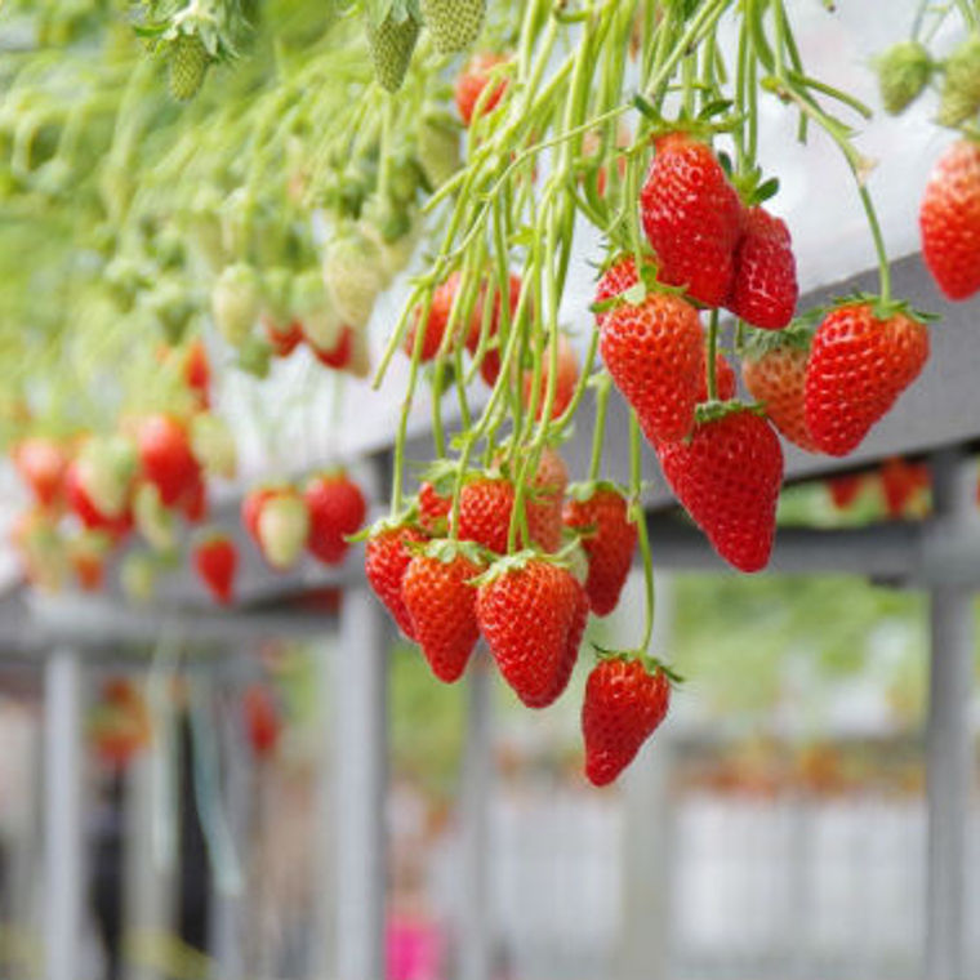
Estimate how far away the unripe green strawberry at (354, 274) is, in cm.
142.1
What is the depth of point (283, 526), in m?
1.737
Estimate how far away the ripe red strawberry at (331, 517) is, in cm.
173.7
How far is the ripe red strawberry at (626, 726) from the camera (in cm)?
117.3
